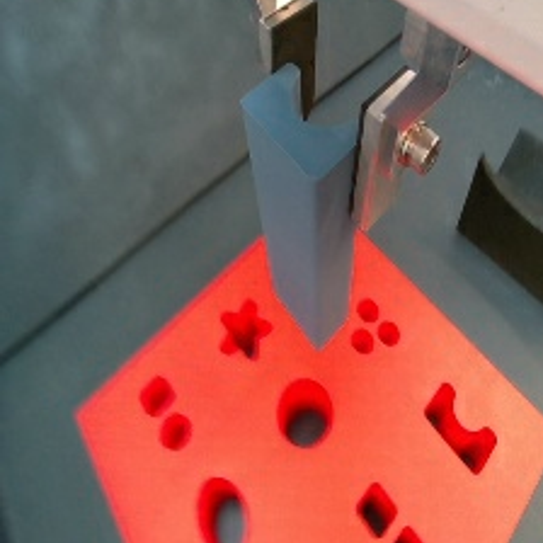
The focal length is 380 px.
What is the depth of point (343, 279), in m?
0.17
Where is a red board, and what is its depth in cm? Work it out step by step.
Location: (423, 439)
Endpoints: (98, 390), (517, 390)
Span in the image = 517 - 98 = 419 px
Physical span ≈ 29.1 cm
Distance from the camera = focal length · physical span / span in the image = 380 · 29.1 / 419 = 26.4 cm
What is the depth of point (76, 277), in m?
0.36
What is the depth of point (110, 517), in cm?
27.4
